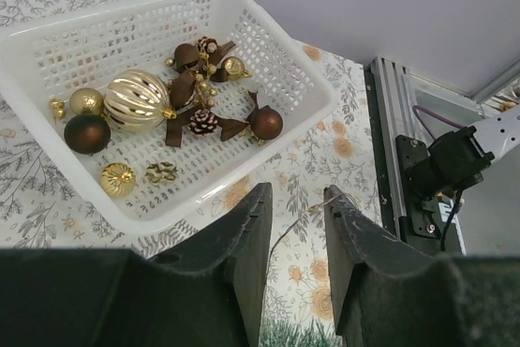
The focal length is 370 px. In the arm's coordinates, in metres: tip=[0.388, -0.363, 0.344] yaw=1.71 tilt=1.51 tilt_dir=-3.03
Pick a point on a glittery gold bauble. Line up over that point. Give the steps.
Glittery gold bauble: at (117, 177)
Spot straight below the gripper: (174, 327)
Error right in the picture ≈ -0.098 m
Error up in the picture ≈ 0.140 m
Picture right, in the arm's axes = (cos(yaw), sin(yaw)) = (cos(1.71), sin(1.71)) = (-0.139, 0.990)
Picture up, in the arm's axes = (-sin(yaw), cos(yaw)) = (-0.990, -0.139)
Move = error right · picture right + error up · picture up = -0.098 · (-0.139, 0.990) + 0.140 · (-0.990, -0.139) = (-0.125, -0.116) m
Target = tip + move = (0.388, -0.363) + (-0.125, -0.116) = (0.263, -0.479) m
Length of the move = √((-0.125)² + (-0.116)²) = 0.171 m
Lined up before the move (within 0.02 m)? 0.171 ≥ 0.02, so no
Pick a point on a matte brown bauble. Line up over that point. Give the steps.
Matte brown bauble: at (86, 130)
Spot straight below the gripper: (174, 327)
Error right in the picture ≈ -0.143 m
Error up in the picture ≈ 0.180 m
Picture right, in the arm's axes = (cos(yaw), sin(yaw)) = (cos(1.71), sin(1.71)) = (-0.139, 0.990)
Picture up, in the arm's axes = (-sin(yaw), cos(yaw)) = (-0.990, -0.139)
Move = error right · picture right + error up · picture up = -0.143 · (-0.139, 0.990) + 0.180 · (-0.990, -0.139) = (-0.158, -0.167) m
Target = tip + move = (0.388, -0.363) + (-0.158, -0.167) = (0.230, -0.530) m
Length of the move = √((-0.158)² + (-0.167)²) = 0.230 m
Lined up before the move (within 0.02 m)? 0.230 ≥ 0.02, so no
